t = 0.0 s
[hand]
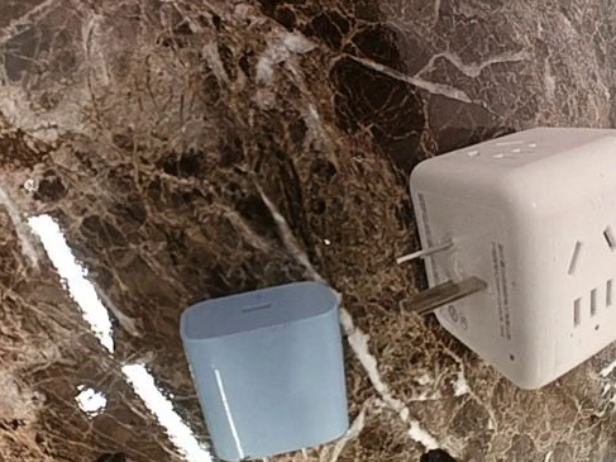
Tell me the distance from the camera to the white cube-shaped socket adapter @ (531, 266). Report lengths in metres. It's about 0.08 m away.
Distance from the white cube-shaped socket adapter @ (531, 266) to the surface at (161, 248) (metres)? That's roughly 0.10 m.
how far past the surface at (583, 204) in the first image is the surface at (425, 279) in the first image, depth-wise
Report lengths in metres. My estimate is 0.06 m.
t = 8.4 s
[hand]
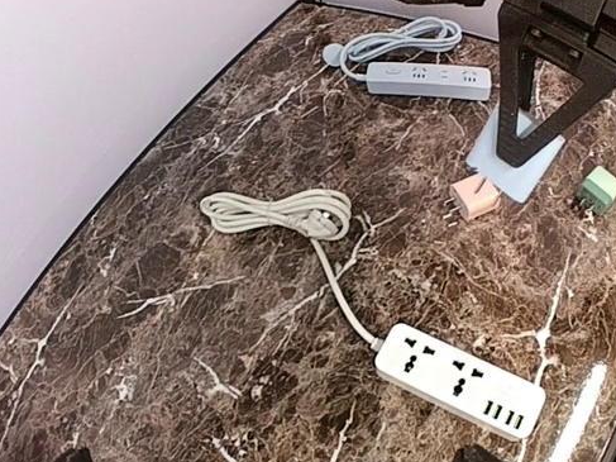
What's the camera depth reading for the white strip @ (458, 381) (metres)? The camera is 0.35 m from the white strip @ (458, 381).
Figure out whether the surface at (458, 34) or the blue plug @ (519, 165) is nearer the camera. Going with the blue plug @ (519, 165).
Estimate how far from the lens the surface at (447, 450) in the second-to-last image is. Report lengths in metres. The depth is 0.16 m.
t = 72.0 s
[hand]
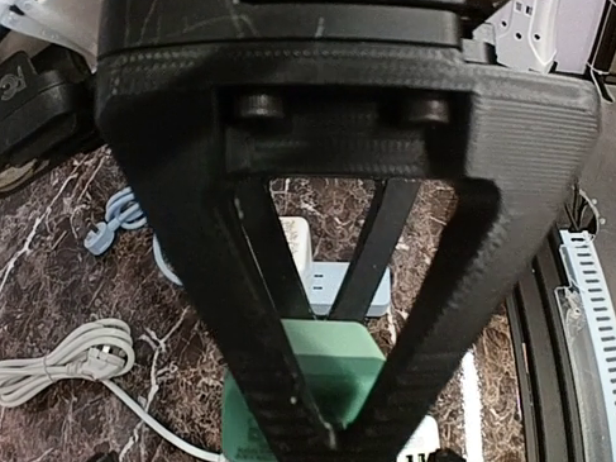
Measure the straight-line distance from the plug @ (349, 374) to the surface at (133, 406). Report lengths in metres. Straight line: 0.32 m.
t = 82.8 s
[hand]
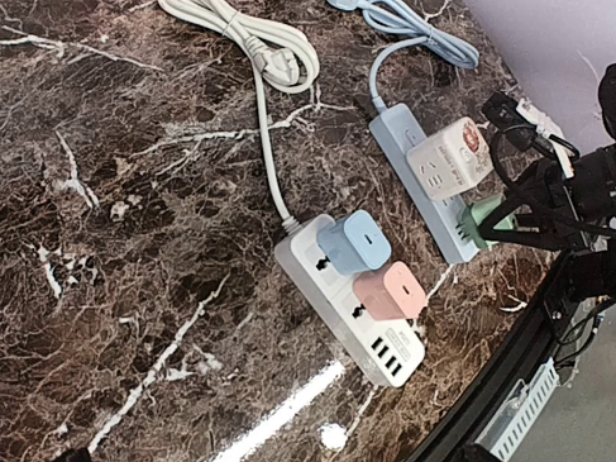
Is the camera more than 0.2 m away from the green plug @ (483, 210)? Yes
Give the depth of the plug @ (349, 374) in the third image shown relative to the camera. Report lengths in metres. Roughly 0.09 m.
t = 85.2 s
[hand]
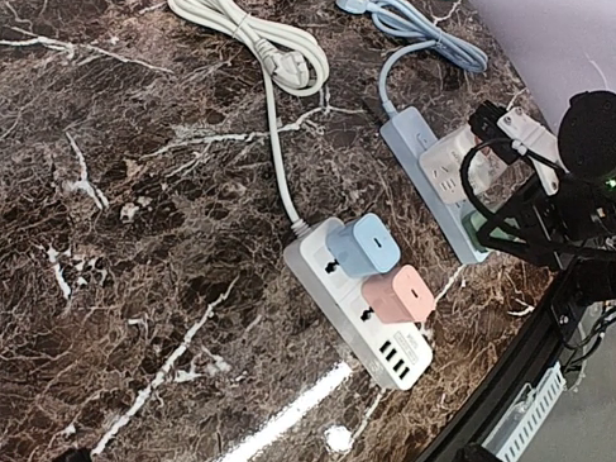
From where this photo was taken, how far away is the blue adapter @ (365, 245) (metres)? 0.31 m, roughly.
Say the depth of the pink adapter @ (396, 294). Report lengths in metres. I'd estimate 0.31 m.
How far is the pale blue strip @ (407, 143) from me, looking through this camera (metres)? 0.41 m, roughly.
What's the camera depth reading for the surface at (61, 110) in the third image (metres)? Somewhere near 0.08 m.
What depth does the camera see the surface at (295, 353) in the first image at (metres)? Close to 0.11 m.
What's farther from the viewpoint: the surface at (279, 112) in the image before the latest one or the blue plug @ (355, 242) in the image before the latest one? The surface at (279, 112) in the image before the latest one is more distant.
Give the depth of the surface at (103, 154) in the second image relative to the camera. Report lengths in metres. Roughly 0.60 m.
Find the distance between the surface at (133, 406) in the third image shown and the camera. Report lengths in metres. Roughly 0.34 m from the viewpoint.
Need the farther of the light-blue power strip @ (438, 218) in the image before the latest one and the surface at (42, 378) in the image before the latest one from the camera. the light-blue power strip @ (438, 218) in the image before the latest one
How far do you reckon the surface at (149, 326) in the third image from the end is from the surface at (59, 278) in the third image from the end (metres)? 0.14 m
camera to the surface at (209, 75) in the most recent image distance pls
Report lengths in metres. Depth: 0.36 m.
